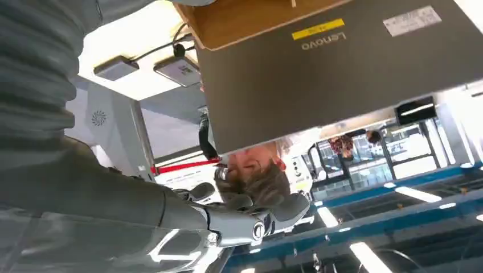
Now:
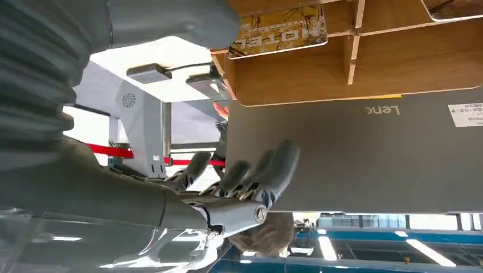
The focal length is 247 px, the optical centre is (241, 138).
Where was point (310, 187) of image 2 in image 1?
[287, 115]
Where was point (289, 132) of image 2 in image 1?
[258, 76]
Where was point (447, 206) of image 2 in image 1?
[399, 98]
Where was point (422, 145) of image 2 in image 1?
[370, 57]
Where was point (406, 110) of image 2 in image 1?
[350, 33]
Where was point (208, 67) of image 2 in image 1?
[171, 48]
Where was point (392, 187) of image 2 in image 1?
[353, 96]
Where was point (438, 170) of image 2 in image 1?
[386, 73]
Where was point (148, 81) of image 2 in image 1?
[117, 75]
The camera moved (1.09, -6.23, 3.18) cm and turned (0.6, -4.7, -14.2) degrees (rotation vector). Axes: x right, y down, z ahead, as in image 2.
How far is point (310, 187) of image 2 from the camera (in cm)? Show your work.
In image 1: (287, 115)
Lens distortion: small
Without the rotation = (287, 115) rotated by (-0.6, 4.7, 14.2) degrees = (312, 132)
Parallax in y = 132 - 187 = -55 px
Pixels from centre = 132 - 138 = -6 px
Depth = (focal length * move down - pixels from centre * move ahead) / parallax = (247 * (-6.23) - (-6) * 3.18) / (-55) = (-1538.81 - (-19.08)) / (-55) = -1519.73 / (-55) = 27.6 cm
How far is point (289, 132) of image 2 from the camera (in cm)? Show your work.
In image 1: (258, 76)
Lens distortion: small
Without the rotation = (258, 76) rotated by (-0.6, 4.7, 14.2) degrees = (293, 87)
Parallax in y = 87 - 132 = -45 px
Pixels from centre = 87 - 138 = -51 px
Depth = (focal length * move down - pixels from centre * move ahead) / parallax = (247 * (-6.23) - (-51) * 3.18) / (-45) = (-1538.81 - (-162.18)) / (-45) = -1376.63 / (-45) = 30.6 cm
